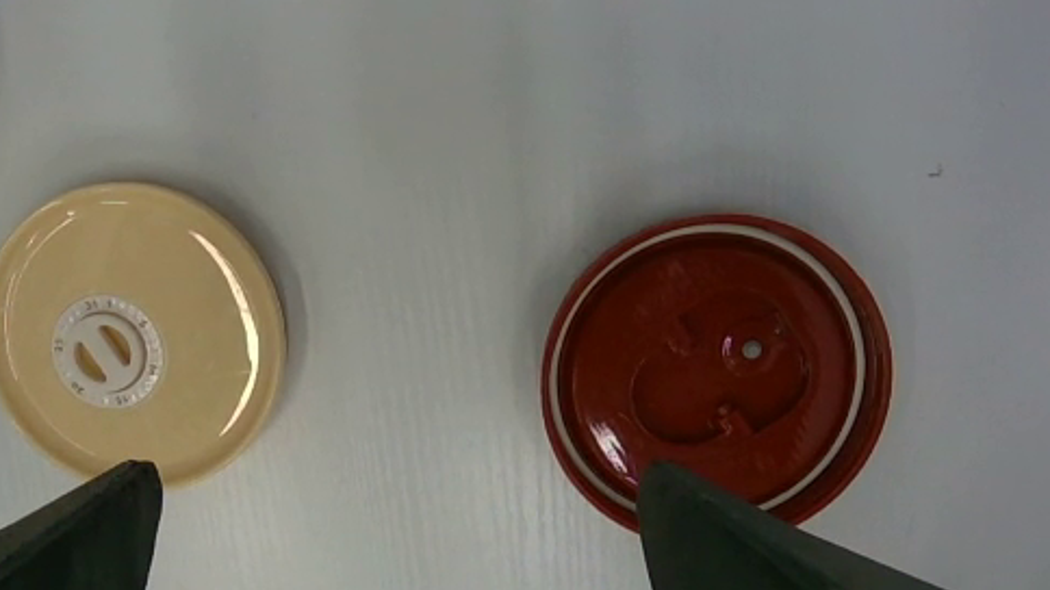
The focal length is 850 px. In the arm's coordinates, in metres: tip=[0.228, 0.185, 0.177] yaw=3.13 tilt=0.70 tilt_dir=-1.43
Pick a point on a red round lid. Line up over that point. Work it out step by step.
Red round lid: at (716, 348)
Where the gripper would land: (459, 345)
Error right in the picture ≈ 0.090 m
Error up in the picture ≈ 0.000 m
Picture right, in the arm's axes = (cos(yaw), sin(yaw)) = (cos(3.13), sin(3.13)) = (-1.000, 0.012)
Picture up, in the arm's axes = (-sin(yaw), cos(yaw)) = (-0.012, -1.000)
Move = error right × picture right + error up × picture up = 0.090 × (-1.000, 0.012) + 0.000 × (-0.012, -1.000) = (-0.090, 0.001) m
Goal = tip + move = (0.228, 0.185) + (-0.090, 0.001) = (0.138, 0.186) m
Distance to move = √((-0.090)² + 0.001²) = 0.090 m
Lined up before the move (within 0.02 m)? 0.090 ≥ 0.02, so no
